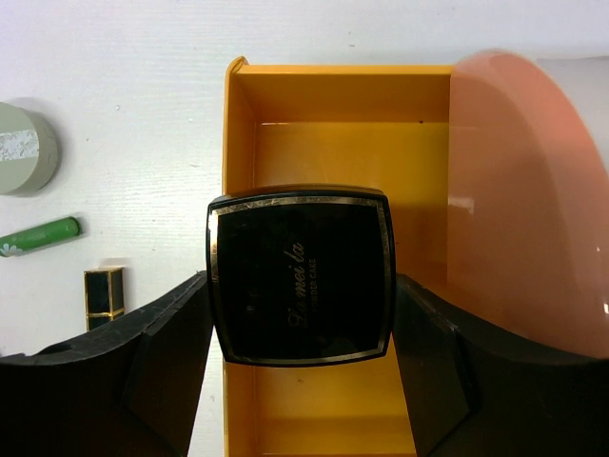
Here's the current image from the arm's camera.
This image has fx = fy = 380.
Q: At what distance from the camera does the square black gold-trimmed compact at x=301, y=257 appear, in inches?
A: ~5 inches
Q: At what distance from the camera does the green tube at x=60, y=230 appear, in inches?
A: ~12 inches
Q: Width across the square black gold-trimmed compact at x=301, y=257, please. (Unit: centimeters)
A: ~6 centimeters
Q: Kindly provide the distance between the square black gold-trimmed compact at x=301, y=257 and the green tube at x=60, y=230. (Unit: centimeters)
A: ~28 centimeters
